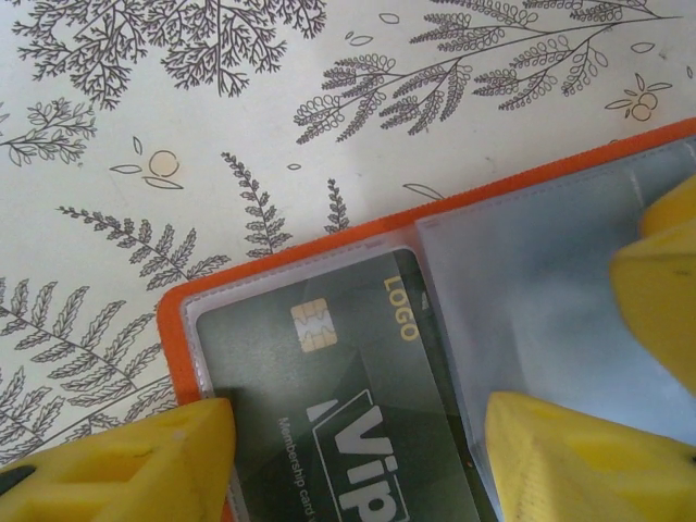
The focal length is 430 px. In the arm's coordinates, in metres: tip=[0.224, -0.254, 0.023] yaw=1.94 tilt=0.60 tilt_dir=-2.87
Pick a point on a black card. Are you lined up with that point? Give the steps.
Black card: at (327, 363)
Spot straight below the gripper: (359, 414)
Offset right in the picture: about -0.007 m
Offset up in the picture: about 0.011 m
Picture right, in the arm's axes = (cos(yaw), sin(yaw)) = (cos(1.94), sin(1.94)) = (-0.361, 0.933)
Picture up, in the arm's axes = (-sin(yaw), cos(yaw)) = (-0.933, -0.361)
Move = offset right * picture right + offset up * picture up = -0.007 * (-0.361, 0.933) + 0.011 * (-0.933, -0.361) = (-0.008, -0.011) m
Goal = tip + move = (0.224, -0.254) + (-0.008, -0.011) = (0.216, -0.265) m
Length of the move = sqrt((-0.008)^2 + (-0.011)^2) = 0.014 m
Lined up (within 0.02 m)? 0.014 < 0.02, so yes
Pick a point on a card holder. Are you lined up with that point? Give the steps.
Card holder: at (513, 252)
Spot straight below the gripper: (359, 414)
Offset right in the picture: about 0.035 m
Offset up in the picture: about 0.036 m
Picture right, in the arm's axes = (cos(yaw), sin(yaw)) = (cos(1.94), sin(1.94)) = (-0.361, 0.933)
Picture up, in the arm's axes = (-sin(yaw), cos(yaw)) = (-0.933, -0.361)
Move = offset right * picture right + offset up * picture up = 0.035 * (-0.361, 0.933) + 0.036 * (-0.933, -0.361) = (-0.046, 0.020) m
Goal = tip + move = (0.224, -0.254) + (-0.046, 0.020) = (0.178, -0.234) m
Length of the move = sqrt((-0.046)^2 + 0.020^2) = 0.050 m
Lined up (within 0.02 m)? 0.050 >= 0.02, so no
